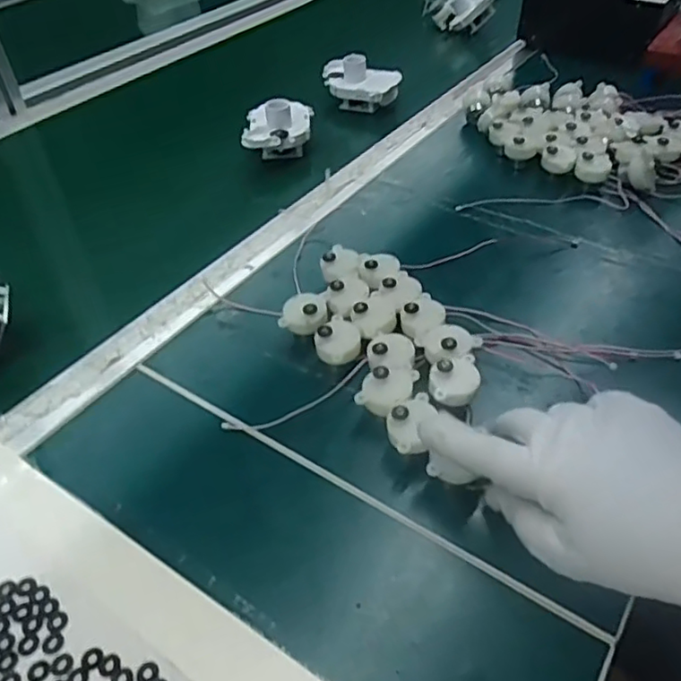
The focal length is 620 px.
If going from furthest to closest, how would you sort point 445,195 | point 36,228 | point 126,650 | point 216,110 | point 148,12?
1. point 148,12
2. point 216,110
3. point 36,228
4. point 445,195
5. point 126,650

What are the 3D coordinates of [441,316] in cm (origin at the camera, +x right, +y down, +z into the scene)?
(7.2, -1.7, 44.4)

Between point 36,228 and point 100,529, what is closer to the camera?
point 100,529

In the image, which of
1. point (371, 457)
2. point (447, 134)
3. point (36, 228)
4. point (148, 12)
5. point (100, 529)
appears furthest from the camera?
point (148, 12)

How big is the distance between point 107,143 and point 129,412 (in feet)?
2.151

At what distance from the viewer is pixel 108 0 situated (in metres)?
1.228

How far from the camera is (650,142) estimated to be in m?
0.595

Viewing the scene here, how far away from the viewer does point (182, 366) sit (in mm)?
455

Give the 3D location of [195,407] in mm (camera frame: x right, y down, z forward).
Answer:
(-99, 46, 426)

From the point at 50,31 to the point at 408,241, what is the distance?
1.093 m

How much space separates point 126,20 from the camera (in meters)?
1.242

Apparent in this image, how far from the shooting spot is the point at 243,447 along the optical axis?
401mm

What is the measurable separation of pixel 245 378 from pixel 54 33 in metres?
1.150

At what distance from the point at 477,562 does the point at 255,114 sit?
1.732 ft

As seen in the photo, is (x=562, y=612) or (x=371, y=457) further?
(x=371, y=457)

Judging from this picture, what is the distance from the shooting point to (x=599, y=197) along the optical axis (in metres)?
0.586

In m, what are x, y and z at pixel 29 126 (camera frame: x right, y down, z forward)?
(-0.402, -0.276, 0.804)

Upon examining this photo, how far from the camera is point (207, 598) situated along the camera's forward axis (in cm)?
32.9

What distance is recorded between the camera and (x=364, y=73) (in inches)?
29.08

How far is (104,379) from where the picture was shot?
448 mm

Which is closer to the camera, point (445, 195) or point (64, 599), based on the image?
point (64, 599)

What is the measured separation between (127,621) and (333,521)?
4.74 inches

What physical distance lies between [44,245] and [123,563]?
686 mm
